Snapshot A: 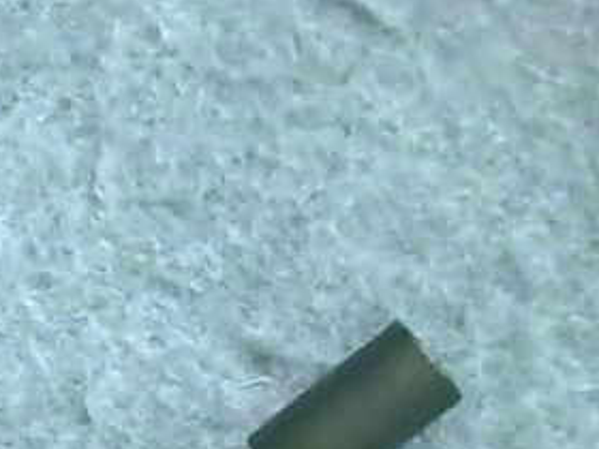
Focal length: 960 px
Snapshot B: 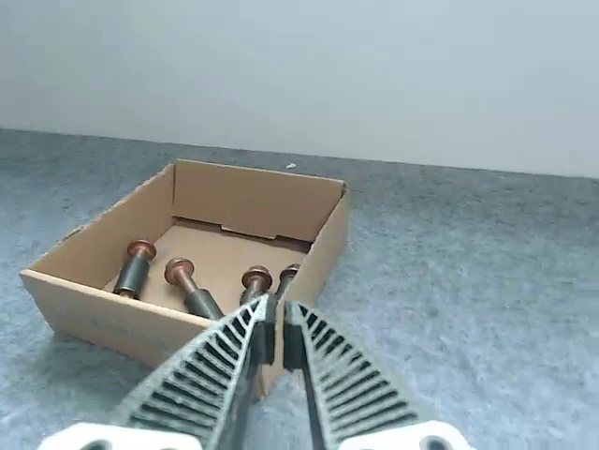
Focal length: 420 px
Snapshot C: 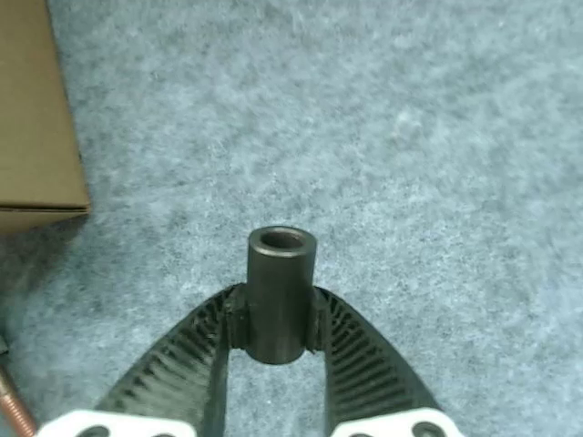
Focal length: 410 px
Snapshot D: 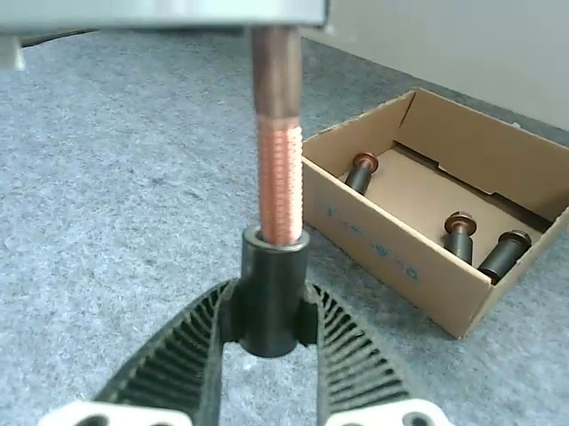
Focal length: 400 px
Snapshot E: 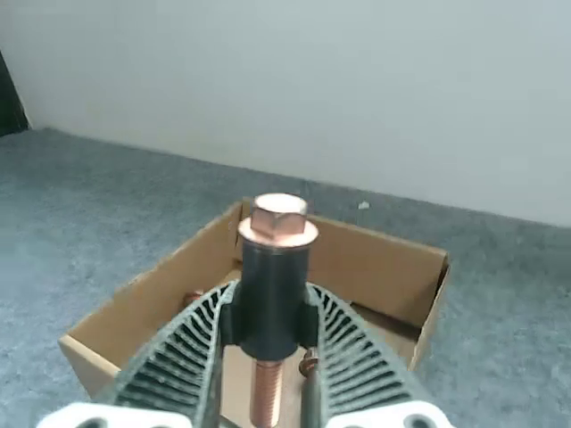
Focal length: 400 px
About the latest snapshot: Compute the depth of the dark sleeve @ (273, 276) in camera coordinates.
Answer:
It's 10.0 centimetres away.
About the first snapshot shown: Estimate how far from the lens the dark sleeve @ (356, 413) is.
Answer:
The camera is 15.7 centimetres from the dark sleeve @ (356, 413).
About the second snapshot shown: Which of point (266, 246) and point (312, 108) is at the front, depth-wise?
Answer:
Point (266, 246), by the look of it.
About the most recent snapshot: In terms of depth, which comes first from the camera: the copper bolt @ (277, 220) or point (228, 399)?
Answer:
Looks like the copper bolt @ (277, 220).
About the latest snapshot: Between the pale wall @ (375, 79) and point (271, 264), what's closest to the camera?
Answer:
Point (271, 264) is closer.
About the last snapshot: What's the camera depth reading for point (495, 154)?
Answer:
Maybe 34.1 centimetres.
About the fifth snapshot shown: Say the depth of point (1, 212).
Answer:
Looks like 40.5 centimetres.
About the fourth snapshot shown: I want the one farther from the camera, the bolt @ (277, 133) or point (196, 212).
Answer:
It's point (196, 212).
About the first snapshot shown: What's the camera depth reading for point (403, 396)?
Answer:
Point (403, 396) sits about 15.7 centimetres away.
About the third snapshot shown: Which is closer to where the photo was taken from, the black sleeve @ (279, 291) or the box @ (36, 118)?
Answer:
The black sleeve.
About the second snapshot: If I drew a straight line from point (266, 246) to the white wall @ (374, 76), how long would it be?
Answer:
I get 20.0 centimetres.
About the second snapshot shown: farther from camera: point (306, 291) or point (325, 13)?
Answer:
Point (325, 13), it's more distant.
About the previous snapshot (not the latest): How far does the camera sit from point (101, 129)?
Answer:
38.5 centimetres or so.
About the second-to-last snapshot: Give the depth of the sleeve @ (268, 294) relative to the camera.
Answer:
It's about 10.3 centimetres away.
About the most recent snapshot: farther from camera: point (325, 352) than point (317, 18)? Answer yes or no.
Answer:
no
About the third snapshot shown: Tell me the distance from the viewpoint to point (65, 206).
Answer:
Roughly 16.3 centimetres.
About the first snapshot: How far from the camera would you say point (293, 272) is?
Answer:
Looks like 18.0 centimetres.
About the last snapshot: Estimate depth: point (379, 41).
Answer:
Close to 33.8 centimetres.
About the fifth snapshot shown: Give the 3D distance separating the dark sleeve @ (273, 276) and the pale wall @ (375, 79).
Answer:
29.8 centimetres or so.
